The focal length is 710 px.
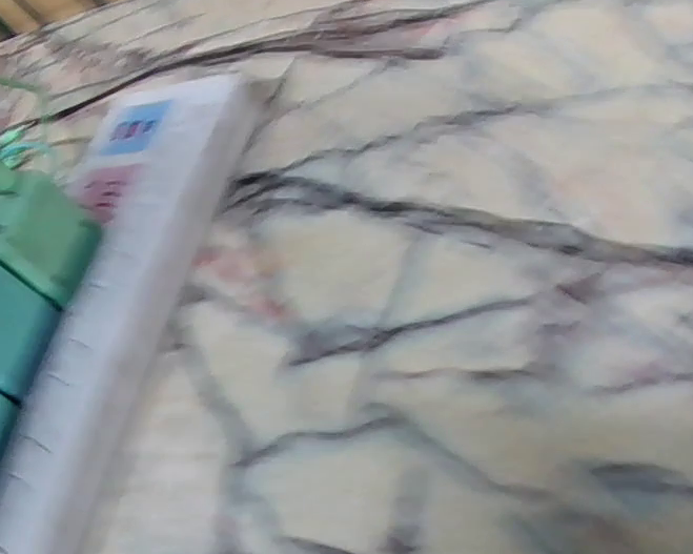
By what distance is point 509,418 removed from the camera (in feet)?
0.69

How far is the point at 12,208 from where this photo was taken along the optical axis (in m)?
0.25

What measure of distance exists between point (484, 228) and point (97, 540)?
0.18 m

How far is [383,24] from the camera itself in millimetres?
353

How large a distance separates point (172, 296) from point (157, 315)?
12 millimetres

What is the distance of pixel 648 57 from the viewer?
276 mm

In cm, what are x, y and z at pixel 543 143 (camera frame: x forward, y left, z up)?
(26.8, -7.8, 5.4)

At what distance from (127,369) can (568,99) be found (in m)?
0.21

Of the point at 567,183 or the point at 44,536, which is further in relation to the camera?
the point at 567,183

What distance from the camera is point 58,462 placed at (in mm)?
230

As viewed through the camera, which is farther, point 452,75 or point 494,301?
point 452,75

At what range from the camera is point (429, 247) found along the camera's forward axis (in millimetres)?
260

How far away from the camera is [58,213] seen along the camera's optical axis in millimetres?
265

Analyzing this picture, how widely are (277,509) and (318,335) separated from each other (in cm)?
6.5

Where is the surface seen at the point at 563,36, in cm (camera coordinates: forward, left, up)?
(30.0, -10.1, 11.2)

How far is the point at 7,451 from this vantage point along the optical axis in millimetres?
238

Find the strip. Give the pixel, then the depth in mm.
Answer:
[121, 351], 258 mm

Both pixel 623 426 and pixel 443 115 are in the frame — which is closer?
pixel 623 426
